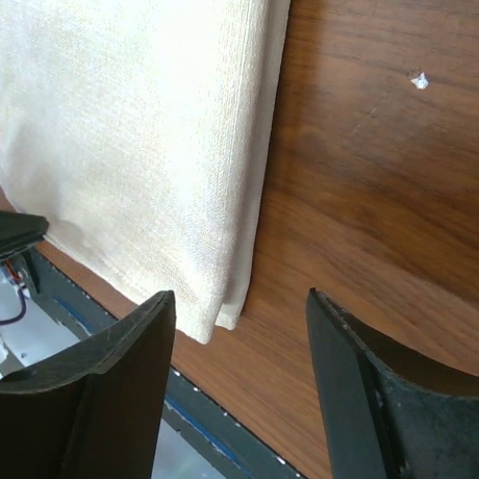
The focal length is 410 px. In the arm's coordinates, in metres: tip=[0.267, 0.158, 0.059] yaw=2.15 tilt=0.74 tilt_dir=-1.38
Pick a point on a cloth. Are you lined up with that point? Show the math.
Cloth: at (136, 96)
Going straight down, the gripper lands at: (313, 239)
Offset right in the image ≈ -0.106 m
Offset up in the image ≈ 0.045 m
Image right, in the arm's axes = (cos(yaw), sin(yaw)) = (cos(2.15), sin(2.15)) = (-0.547, 0.837)
Image up, in the arm's axes = (-sin(yaw), cos(yaw)) = (-0.837, -0.547)
Move = offset right · image right + offset up · image up = -0.106 · (-0.547, 0.837) + 0.045 · (-0.837, -0.547) = (0.020, -0.113) m
New position = tip + move = (0.267, 0.158) + (0.020, -0.113) = (0.287, 0.045) m
Length of the move = √(0.020² + (-0.113)²) = 0.115 m
Lined up (within 0.02 m)? 0.115 ≥ 0.02, so no
